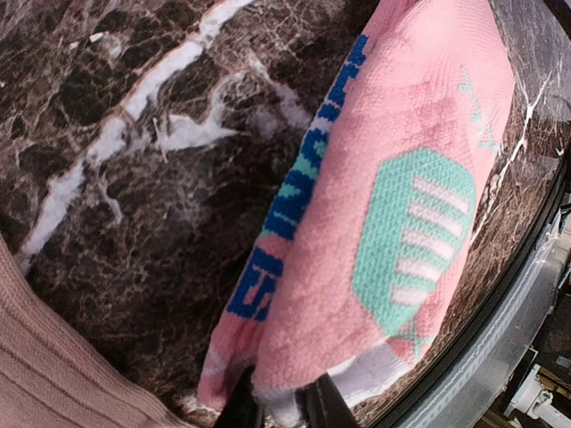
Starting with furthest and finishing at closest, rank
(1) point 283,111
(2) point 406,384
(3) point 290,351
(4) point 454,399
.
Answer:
(4) point 454,399, (2) point 406,384, (1) point 283,111, (3) point 290,351

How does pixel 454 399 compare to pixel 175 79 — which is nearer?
pixel 175 79

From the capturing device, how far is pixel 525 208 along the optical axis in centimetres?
20.6

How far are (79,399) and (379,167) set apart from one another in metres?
0.11

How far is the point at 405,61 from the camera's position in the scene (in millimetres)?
72

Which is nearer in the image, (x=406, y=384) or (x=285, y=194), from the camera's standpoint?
(x=285, y=194)

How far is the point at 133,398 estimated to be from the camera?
0.08 m

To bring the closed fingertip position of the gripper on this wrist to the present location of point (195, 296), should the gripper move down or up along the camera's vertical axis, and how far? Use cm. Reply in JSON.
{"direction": "up", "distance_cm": 3.1}

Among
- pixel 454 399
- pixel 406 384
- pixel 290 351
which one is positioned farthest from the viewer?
pixel 454 399

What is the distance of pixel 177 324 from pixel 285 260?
0.04m

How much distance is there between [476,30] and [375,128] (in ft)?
0.26

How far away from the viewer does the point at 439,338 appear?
175 millimetres

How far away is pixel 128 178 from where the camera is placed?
0.07 m

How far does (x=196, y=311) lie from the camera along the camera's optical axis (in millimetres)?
85

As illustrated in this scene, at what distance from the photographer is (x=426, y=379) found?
7.46 inches

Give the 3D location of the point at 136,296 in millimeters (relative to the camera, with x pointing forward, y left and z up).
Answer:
(75, 38, -22)

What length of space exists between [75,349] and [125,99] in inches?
2.65

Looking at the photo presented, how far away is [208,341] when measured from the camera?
3.55 inches

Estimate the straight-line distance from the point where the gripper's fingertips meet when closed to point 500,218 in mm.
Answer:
183

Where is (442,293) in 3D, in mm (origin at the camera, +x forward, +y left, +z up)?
(83, -50, -24)

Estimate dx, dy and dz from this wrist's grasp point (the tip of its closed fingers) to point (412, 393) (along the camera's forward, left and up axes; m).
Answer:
(0.092, -0.097, -0.077)

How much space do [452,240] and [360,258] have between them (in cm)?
3.0

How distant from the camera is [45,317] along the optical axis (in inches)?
2.36

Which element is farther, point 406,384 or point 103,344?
point 406,384

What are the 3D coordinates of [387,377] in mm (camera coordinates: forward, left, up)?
(83, -35, -51)

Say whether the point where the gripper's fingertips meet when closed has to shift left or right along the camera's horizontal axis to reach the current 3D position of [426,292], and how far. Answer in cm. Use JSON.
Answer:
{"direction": "right", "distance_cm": 3.6}

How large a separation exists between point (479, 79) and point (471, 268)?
12.6 cm
